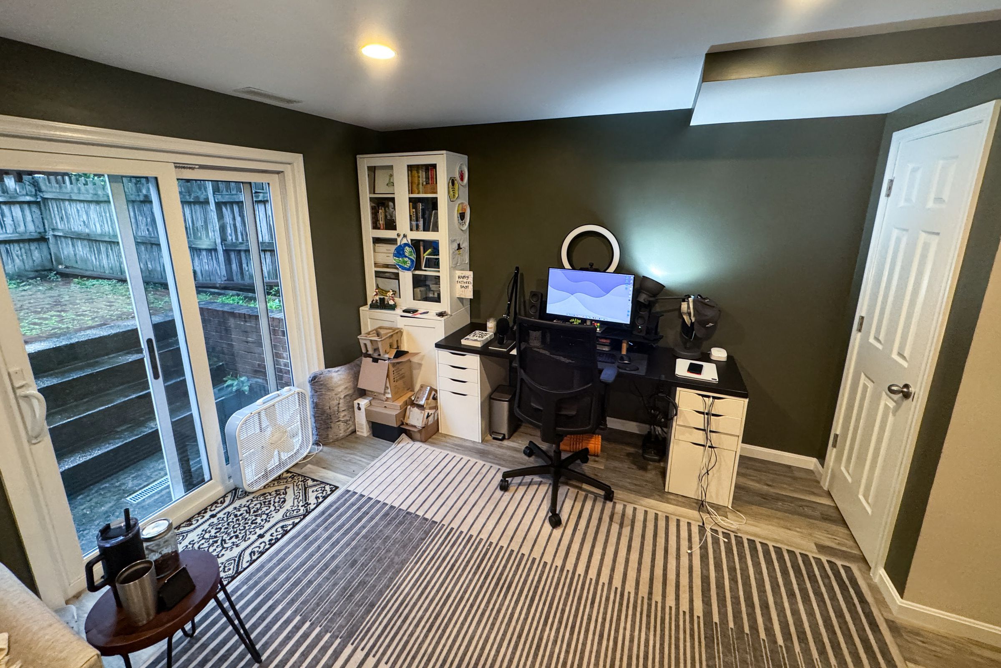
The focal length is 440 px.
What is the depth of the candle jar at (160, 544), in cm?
149.9
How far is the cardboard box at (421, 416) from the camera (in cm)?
321.7
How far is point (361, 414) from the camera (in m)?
3.305
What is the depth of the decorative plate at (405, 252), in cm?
335.4
